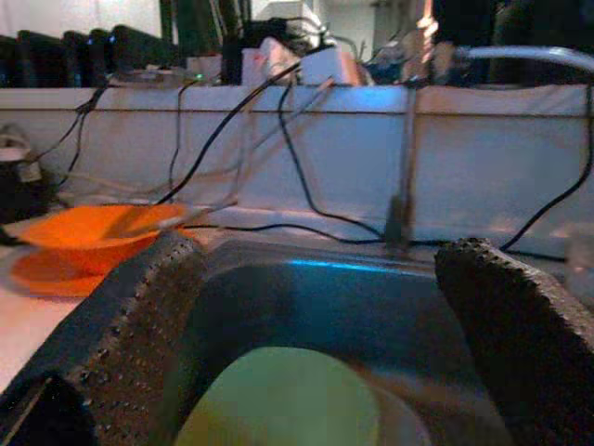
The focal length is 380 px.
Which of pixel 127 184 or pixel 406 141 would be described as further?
pixel 127 184

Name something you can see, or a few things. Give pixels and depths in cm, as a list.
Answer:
- tap stem [404,177]: 50.2 cm
- green plate [279,400]: 38.6 cm

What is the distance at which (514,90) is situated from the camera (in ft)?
1.494

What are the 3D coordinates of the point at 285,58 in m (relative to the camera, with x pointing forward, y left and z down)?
(0.567, 0.017, -0.244)

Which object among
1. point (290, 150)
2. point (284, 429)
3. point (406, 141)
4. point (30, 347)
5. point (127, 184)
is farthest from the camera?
point (127, 184)

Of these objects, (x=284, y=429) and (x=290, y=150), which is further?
(x=290, y=150)

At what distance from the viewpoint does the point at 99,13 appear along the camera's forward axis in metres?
1.038

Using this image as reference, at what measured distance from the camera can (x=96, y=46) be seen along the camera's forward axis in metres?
0.687

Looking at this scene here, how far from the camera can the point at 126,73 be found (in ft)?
1.866

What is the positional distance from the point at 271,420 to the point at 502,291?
0.351 meters

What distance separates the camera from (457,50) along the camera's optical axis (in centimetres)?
29.6

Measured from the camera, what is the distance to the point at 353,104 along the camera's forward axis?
0.517m

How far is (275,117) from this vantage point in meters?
0.560

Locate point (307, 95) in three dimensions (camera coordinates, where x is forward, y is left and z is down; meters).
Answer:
(0.518, -0.015, -0.171)

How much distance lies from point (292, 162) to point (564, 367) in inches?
20.94

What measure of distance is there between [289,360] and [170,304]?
38.4 centimetres

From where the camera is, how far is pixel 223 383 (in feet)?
1.426
